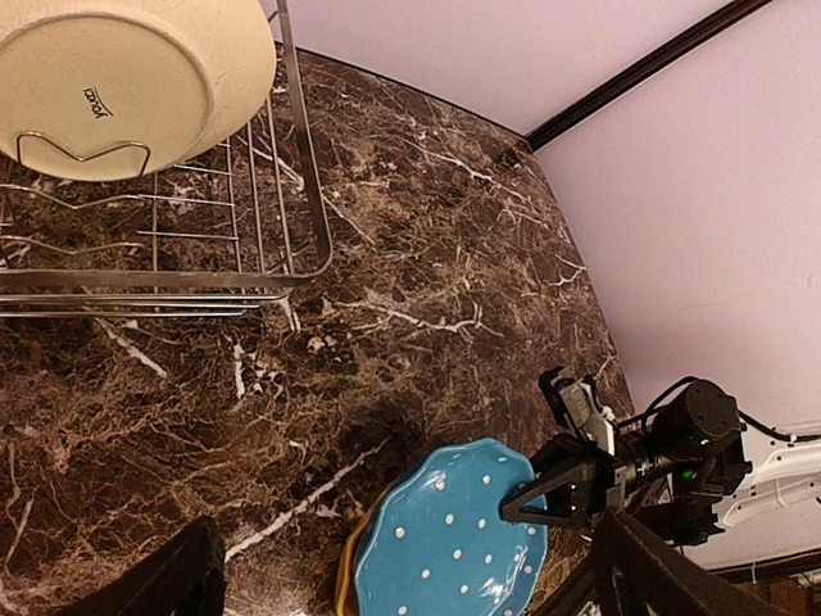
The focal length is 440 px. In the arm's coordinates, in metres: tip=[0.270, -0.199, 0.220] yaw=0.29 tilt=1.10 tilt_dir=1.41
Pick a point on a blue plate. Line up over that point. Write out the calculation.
Blue plate: at (440, 552)
Where the gripper would land: (192, 523)
Offset right in the image: about 0.178 m
Offset up in the image: about -0.013 m
Image right, in the arm's axes = (cos(yaw), sin(yaw)) = (cos(0.29), sin(0.29)) = (0.958, 0.286)
Image up, in the arm's axes = (-sin(yaw), cos(yaw)) = (-0.286, 0.958)
Move = offset right * image right + offset up * image up = 0.178 * (0.958, 0.286) + (-0.013) * (-0.286, 0.958) = (0.174, 0.038) m
New position = tip + move = (0.270, -0.199) + (0.174, 0.038) = (0.444, -0.161) m
Length of the move = sqrt(0.174^2 + 0.038^2) = 0.178 m
Lined up before the move (within 0.02 m)? 0.178 >= 0.02, so no
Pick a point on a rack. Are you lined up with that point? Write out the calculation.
Rack: at (218, 234)
Where the gripper would land: (192, 523)
Offset right in the image: about -0.018 m (measured in the arm's xy plane; from this camera angle, the point appears right of the landing spot)
Offset up in the image: about 0.212 m
Image right, in the arm's axes = (cos(yaw), sin(yaw)) = (cos(0.29), sin(0.29)) = (0.958, 0.286)
Image up, in the arm's axes = (-sin(yaw), cos(yaw)) = (-0.286, 0.958)
Move = offset right * image right + offset up * image up = -0.018 * (0.958, 0.286) + 0.212 * (-0.286, 0.958) = (-0.078, 0.198) m
New position = tip + move = (0.270, -0.199) + (-0.078, 0.198) = (0.192, -0.001) m
Length of the move = sqrt((-0.078)^2 + 0.198^2) = 0.213 m
Lined up (within 0.02 m)? 0.213 >= 0.02, so no
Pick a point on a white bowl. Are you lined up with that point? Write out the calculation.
White bowl: at (112, 76)
Where the gripper would land: (192, 523)
Offset right in the image: about -0.122 m
Offset up in the image: about 0.178 m
Image right, in the arm's axes = (cos(yaw), sin(yaw)) = (cos(0.29), sin(0.29)) = (0.958, 0.286)
Image up, in the arm's axes = (-sin(yaw), cos(yaw)) = (-0.286, 0.958)
Move = offset right * image right + offset up * image up = -0.122 * (0.958, 0.286) + 0.178 * (-0.286, 0.958) = (-0.168, 0.136) m
New position = tip + move = (0.270, -0.199) + (-0.168, 0.136) = (0.102, -0.063) m
Length of the move = sqrt((-0.168)^2 + 0.136^2) = 0.216 m
Lined up (within 0.02 m)? 0.216 >= 0.02, so no
